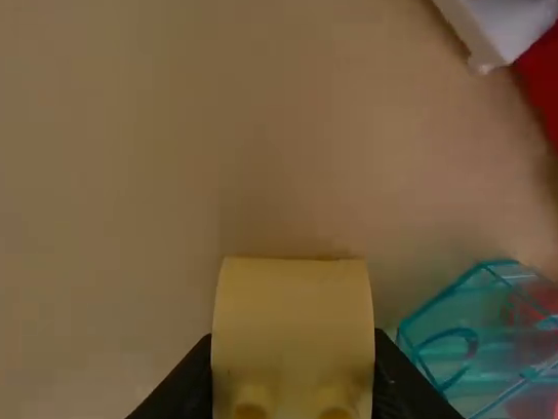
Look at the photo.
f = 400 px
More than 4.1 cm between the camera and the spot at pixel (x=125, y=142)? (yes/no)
yes
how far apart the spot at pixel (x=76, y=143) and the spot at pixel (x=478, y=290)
10.1 cm
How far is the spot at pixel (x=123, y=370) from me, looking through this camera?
10.9 cm
